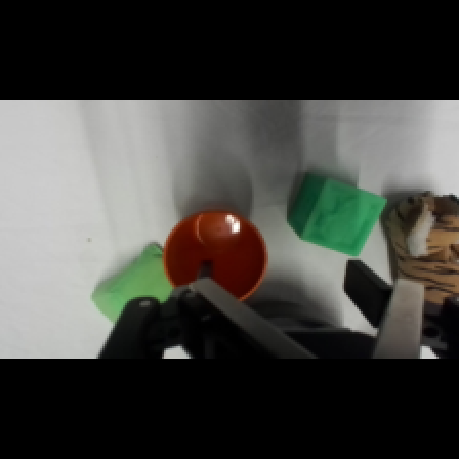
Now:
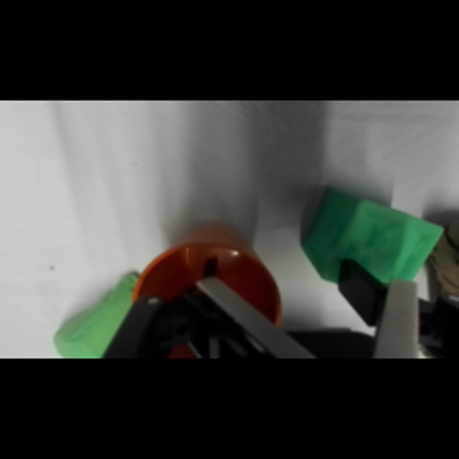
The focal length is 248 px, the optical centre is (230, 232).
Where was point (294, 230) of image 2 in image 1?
[282, 207]
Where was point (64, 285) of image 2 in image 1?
[98, 254]
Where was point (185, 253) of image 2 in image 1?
[195, 227]
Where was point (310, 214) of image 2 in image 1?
[294, 193]
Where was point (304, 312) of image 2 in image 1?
[290, 273]
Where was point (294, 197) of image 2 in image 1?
[280, 181]
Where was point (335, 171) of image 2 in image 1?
[312, 159]
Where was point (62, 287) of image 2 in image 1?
[97, 256]
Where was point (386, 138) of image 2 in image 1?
[351, 133]
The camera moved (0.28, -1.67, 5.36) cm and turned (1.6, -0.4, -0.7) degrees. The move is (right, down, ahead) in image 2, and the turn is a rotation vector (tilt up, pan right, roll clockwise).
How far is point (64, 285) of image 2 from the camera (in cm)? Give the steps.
Same point in image 1: (98, 254)
Lens distortion: small
With the camera's turn undone = (98, 254) rotated by (-1.6, 0.4, 0.7) degrees = (100, 259)
Parallax in x = 100 − 64 = 36 px
Pixels from centre = 100 − 230 = -130 px
Depth = (focal length × move right − pixels from centre × move ahead) ÷ parallax = (248 × 0.28 − (-130) × 5.36) ÷ 36 = (69.44 − (-696.8)) ÷ 36 = 766.24 ÷ 36 = 21.3 cm
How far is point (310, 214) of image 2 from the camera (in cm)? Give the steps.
Same point in image 1: (294, 193)
Lens distortion: small
With the camera's turn undone = (294, 193) rotated by (-1.6, 0.4, 0.7) degrees = (296, 201)
Parallax in x = 296 − 310 = -14 px
Pixels from centre = 296 − 230 = 66 px
Depth = (focal length × move right − pixels from centre × move ahead) ÷ parallax = (248 × 0.28 − 66 × 5.36) ÷ (-14) = (69.44 − 353.76) ÷ (-14) = -284.32 ÷ (-14) = 20.3 cm
